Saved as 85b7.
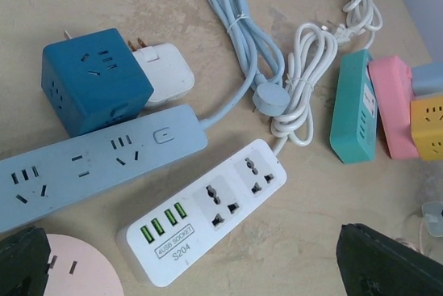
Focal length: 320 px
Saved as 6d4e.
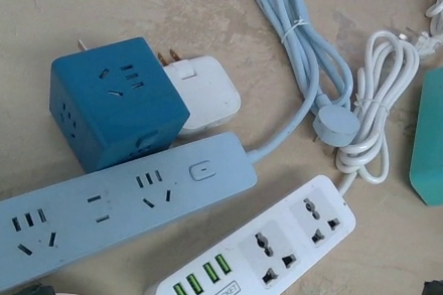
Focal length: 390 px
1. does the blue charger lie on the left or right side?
Left.
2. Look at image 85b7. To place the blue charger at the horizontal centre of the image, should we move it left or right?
Right.
